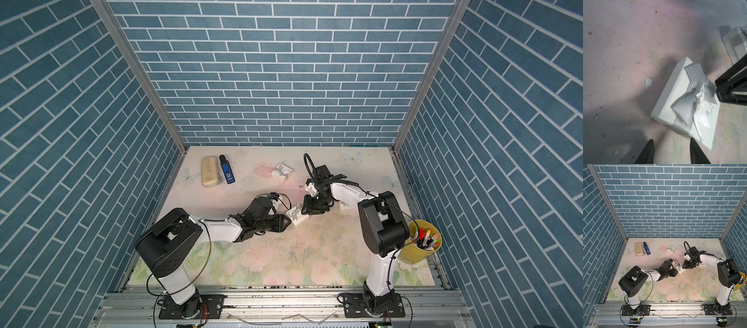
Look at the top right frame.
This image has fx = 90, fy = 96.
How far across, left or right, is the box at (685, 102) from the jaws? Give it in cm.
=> 1.4 cm right
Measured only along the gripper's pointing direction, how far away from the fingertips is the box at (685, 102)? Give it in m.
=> 0.014 m
